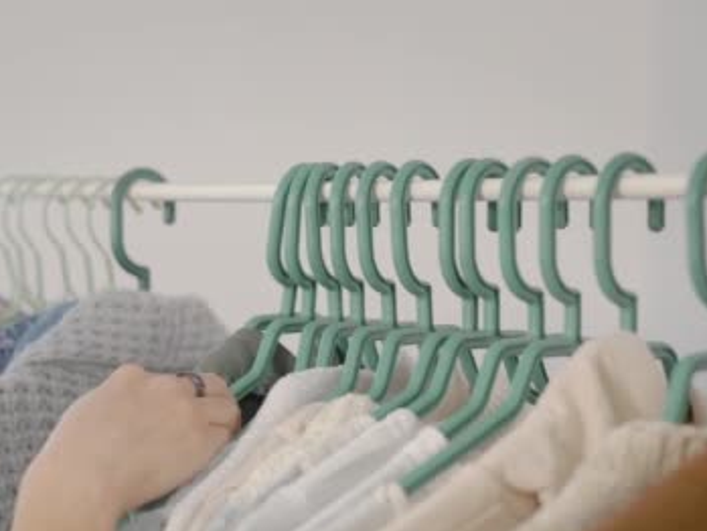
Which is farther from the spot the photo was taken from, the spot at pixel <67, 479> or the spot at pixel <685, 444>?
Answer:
the spot at pixel <67, 479>
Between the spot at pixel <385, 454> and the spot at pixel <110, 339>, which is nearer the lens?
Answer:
the spot at pixel <385, 454>
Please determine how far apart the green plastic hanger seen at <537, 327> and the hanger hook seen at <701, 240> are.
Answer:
~0.18 metres
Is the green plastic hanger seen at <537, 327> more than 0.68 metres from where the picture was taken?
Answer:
yes
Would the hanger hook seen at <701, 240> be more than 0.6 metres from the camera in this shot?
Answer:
yes
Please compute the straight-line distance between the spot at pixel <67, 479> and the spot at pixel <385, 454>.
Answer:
~0.20 metres
